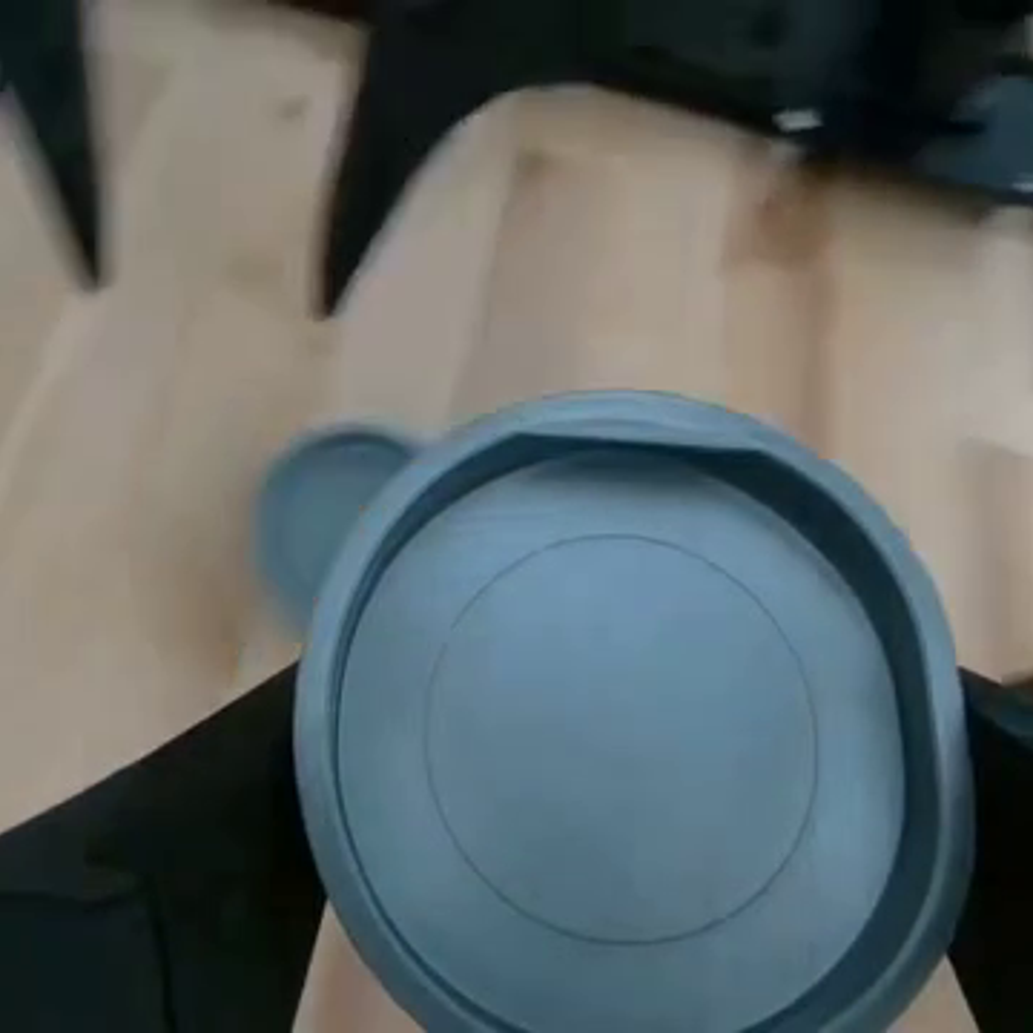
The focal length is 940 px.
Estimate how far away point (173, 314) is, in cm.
32.8
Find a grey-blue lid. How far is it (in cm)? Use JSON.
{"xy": [629, 736], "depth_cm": 8.9}
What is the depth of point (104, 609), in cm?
28.6
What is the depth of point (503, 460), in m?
0.09
